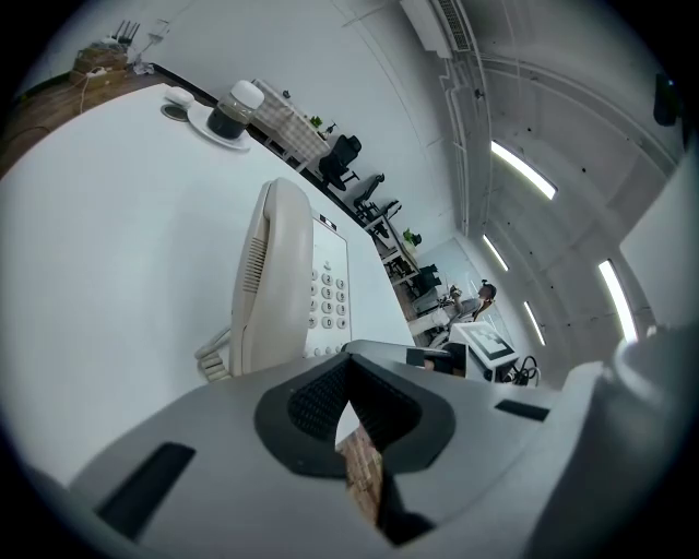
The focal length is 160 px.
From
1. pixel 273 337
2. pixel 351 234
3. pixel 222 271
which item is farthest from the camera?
pixel 351 234

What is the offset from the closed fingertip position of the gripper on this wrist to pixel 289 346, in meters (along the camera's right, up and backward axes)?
(-0.053, 0.001, -0.004)

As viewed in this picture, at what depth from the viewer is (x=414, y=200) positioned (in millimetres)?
3532

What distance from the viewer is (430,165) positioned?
2.829m

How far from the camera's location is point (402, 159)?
265.4cm

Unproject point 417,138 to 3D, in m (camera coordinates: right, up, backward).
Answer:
(1.201, 2.458, -2.305)

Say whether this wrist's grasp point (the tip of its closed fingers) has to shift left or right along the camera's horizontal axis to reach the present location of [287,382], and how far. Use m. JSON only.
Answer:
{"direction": "left", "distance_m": 0.037}

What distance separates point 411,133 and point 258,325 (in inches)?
136.28

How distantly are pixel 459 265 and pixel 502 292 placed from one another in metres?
1.416

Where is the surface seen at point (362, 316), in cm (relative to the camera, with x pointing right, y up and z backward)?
(2.5, -8.3, -33.7)

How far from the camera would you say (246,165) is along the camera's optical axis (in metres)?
0.232

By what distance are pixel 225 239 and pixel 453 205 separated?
16.816 feet

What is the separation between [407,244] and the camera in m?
2.139

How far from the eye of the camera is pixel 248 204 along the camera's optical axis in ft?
0.669

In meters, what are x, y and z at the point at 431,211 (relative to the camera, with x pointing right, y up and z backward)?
(2.141, 1.706, -3.906)

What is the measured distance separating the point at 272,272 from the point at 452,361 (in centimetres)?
17.5

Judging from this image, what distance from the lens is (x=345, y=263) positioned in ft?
0.816

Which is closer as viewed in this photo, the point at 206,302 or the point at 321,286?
the point at 206,302

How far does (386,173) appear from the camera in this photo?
9.305ft

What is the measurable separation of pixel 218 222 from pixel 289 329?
149mm

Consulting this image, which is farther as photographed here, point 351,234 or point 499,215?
point 499,215

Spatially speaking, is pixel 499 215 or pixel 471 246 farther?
pixel 471 246

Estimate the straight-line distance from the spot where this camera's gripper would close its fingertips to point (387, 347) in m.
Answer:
0.045

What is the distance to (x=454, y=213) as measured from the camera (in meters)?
4.149

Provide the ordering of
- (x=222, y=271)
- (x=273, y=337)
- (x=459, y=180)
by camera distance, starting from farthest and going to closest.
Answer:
(x=459, y=180)
(x=222, y=271)
(x=273, y=337)

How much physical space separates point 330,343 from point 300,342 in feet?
0.220
